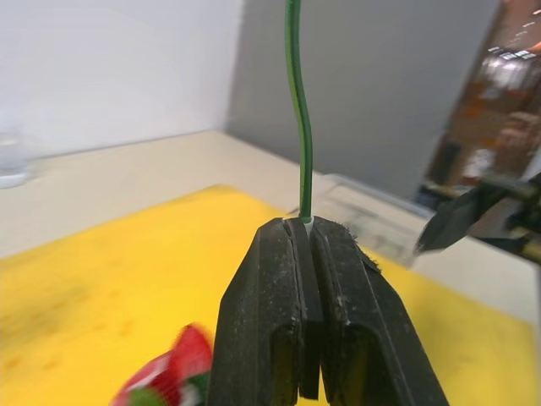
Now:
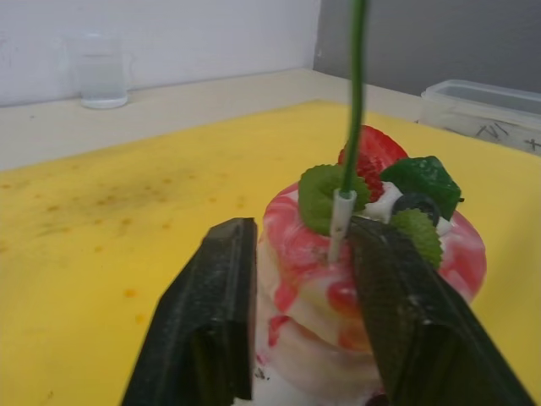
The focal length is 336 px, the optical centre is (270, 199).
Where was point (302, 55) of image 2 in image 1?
[215, 118]
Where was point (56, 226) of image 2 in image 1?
out of view
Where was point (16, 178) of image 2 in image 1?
out of view
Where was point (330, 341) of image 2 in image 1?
out of view
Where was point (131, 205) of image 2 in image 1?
[17, 340]
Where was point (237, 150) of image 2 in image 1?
[132, 258]
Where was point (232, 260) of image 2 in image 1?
on the gripper
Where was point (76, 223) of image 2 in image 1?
out of view
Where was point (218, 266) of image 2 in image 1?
on the gripper
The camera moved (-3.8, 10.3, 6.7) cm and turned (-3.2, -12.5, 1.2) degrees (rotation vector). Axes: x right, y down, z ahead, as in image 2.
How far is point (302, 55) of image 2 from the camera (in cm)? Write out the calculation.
In image 1: (215, 118)
Lens distortion: small
Without the rotation = (215, 118) rotated by (3.2, 12.5, -1.2) degrees = (287, 99)
Disparity in y = 99 - 55 = 44 px
Pixels from centre = 99 - 199 = -100 px
Depth = (focal length * move down - pixels from centre * move ahead) / disparity = (336 * 10.3 - (-100) * 6.7) / 44 = (3460.8 - (-670)) / 44 = 4130.8 / 44 = 93.9 cm
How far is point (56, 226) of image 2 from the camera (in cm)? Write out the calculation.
In image 1: out of view, so can't triangulate
Depth by eye ~ 23.2 cm
